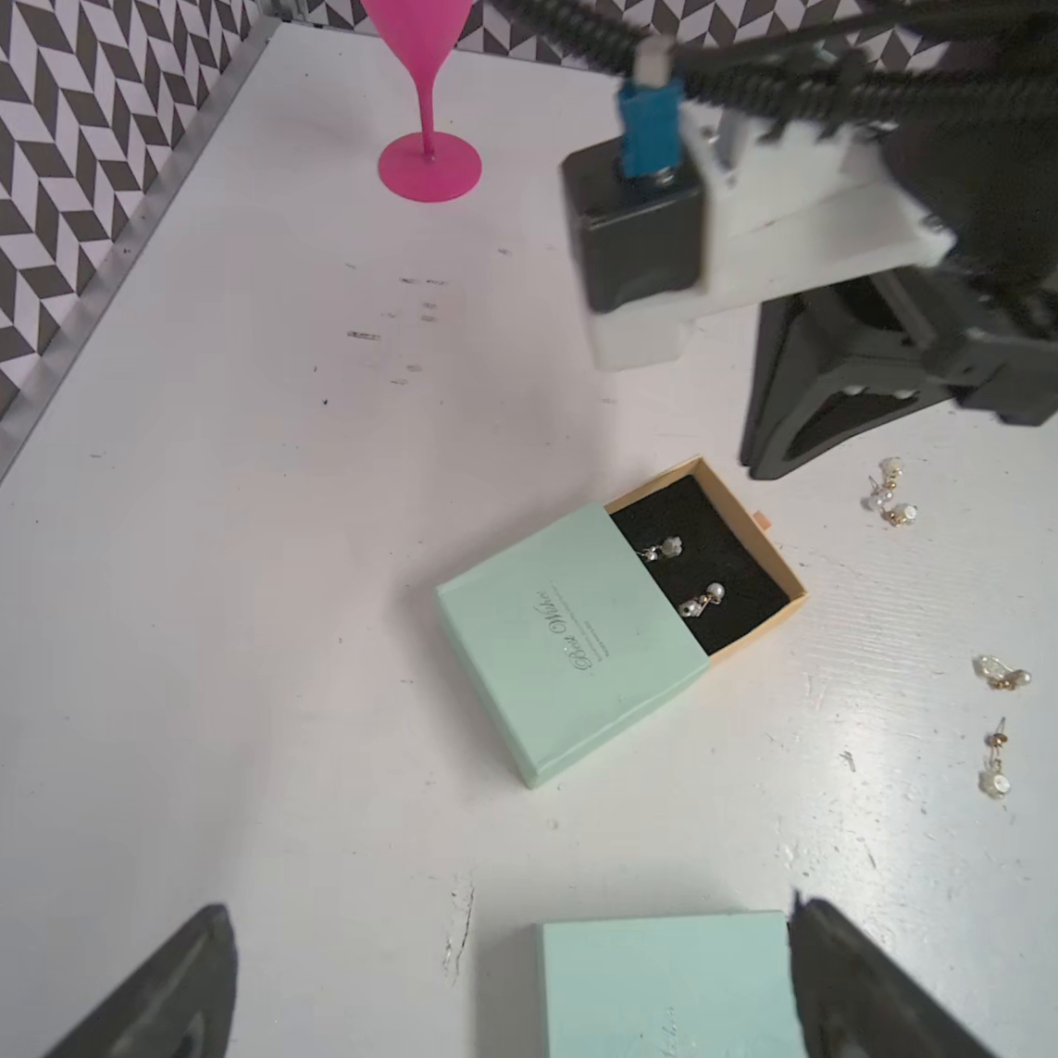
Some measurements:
breadth of the mint-green jewelry box near 571,637 ... 9 centimeters
the mint-green jewelry box near 571,637 depth from viewpoint ... 28 centimeters
